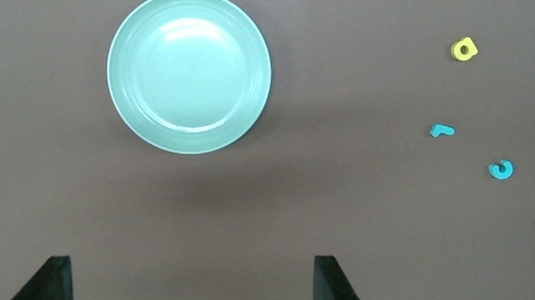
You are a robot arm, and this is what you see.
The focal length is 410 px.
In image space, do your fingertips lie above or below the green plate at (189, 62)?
below
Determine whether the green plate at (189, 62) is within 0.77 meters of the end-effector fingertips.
yes
